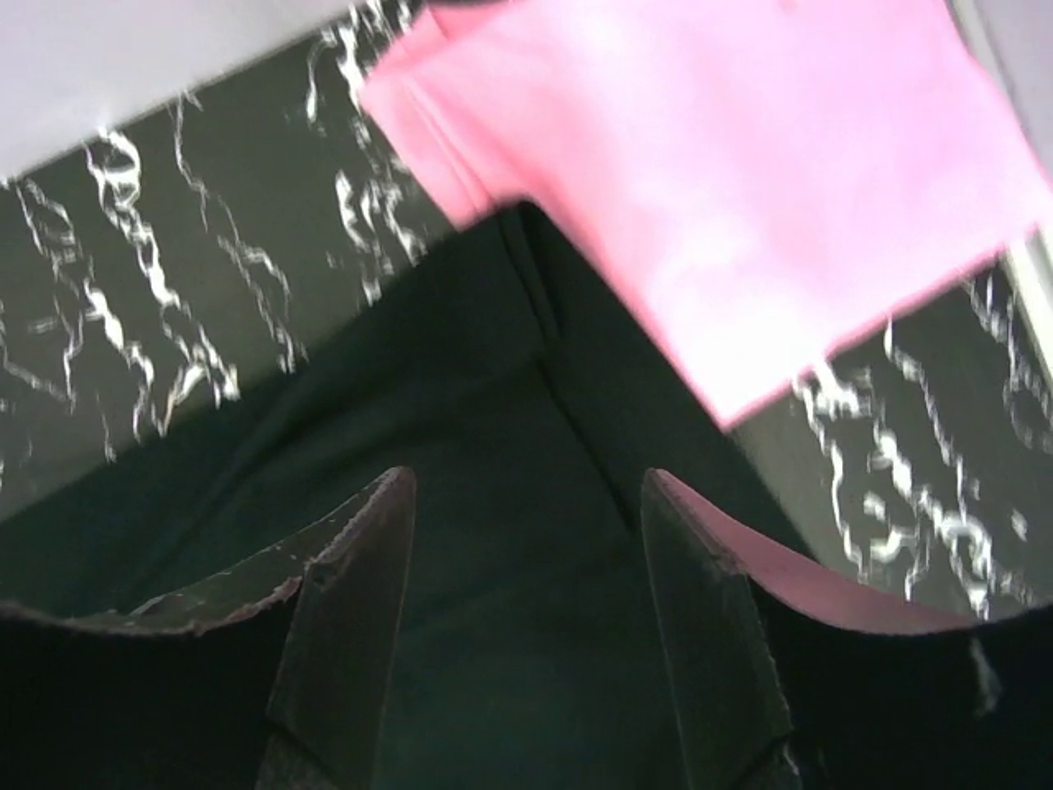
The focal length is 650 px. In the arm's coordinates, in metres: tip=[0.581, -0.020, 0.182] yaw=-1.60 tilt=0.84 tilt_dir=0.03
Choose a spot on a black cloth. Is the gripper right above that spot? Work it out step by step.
Black cloth: at (499, 377)
Spot straight below the gripper: (550, 432)
Offset right in the picture ≈ -0.024 m
Offset up in the picture ≈ 0.027 m
Picture right, in the arm's axes = (cos(yaw), sin(yaw)) = (cos(-1.60), sin(-1.60)) = (-0.029, -1.000)
Picture up, in the arm's axes = (-sin(yaw), cos(yaw)) = (1.000, -0.029)
Move = offset right * picture right + offset up * picture up = -0.024 * (-0.029, -1.000) + 0.027 * (1.000, -0.029) = (0.028, 0.023) m
Goal = tip + move = (0.581, -0.020) + (0.028, 0.023) = (0.609, 0.003) m
Length of the move = sqrt(0.028^2 + 0.023^2) = 0.036 m
Lined up (within 0.02 m)? 0.036 >= 0.02, so no
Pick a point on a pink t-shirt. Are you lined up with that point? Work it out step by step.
Pink t-shirt: at (774, 171)
Spot straight below the gripper: (550, 432)
Offset right in the picture ≈ 0.102 m
Offset up in the picture ≈ 0.118 m
Picture right, in the arm's axes = (cos(yaw), sin(yaw)) = (cos(-1.60), sin(-1.60)) = (-0.029, -1.000)
Picture up, in the arm's axes = (-sin(yaw), cos(yaw)) = (1.000, -0.029)
Move = offset right * picture right + offset up * picture up = 0.102 * (-0.029, -1.000) + 0.118 * (1.000, -0.029) = (0.115, -0.105) m
Goal = tip + move = (0.581, -0.020) + (0.115, -0.105) = (0.696, -0.125) m
Length of the move = sqrt(0.115^2 + (-0.105)^2) = 0.156 m
Lined up (within 0.02 m)? 0.156 >= 0.02, so no
